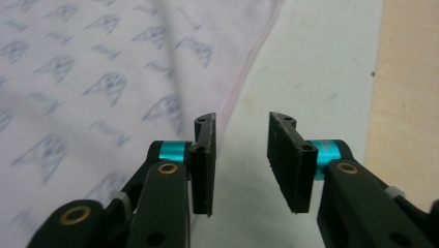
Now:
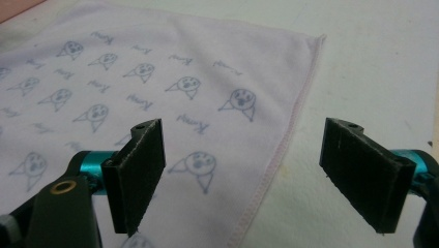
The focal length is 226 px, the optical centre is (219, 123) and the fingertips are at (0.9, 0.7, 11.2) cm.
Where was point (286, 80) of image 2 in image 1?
[244, 30]
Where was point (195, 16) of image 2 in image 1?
out of view
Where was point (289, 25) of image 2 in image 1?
out of view
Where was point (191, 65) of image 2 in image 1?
[156, 15]
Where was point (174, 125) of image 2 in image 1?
[143, 72]
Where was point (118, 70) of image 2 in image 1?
[79, 22]
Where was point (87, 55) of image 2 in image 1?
[42, 6]
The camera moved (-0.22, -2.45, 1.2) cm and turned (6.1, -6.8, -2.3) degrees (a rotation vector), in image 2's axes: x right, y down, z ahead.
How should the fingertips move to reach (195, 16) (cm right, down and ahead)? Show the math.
Match in image 1: out of view, so can't triangulate
Depth by eye: about 27.4 cm
Right of the camera: about -2.9 cm
Down from the camera: about -13.2 cm
Offset = (right, down, depth) - fingertips = (-2.9, -13.2, 27.4) - (0.9, 0.7, 11.2) = (-3.8, -13.9, 16.2) cm
Between the fingers? no
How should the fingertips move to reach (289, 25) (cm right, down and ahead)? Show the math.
Match in image 1: out of view, so can't triangulate
Depth by eye: about 23.3 cm
Right of the camera: about 7.3 cm
Down from the camera: about -10.3 cm
Offset = (right, down, depth) - fingertips = (7.3, -10.3, 23.3) - (0.9, 0.7, 11.2) = (6.4, -11.0, 12.1) cm
Between the fingers? no
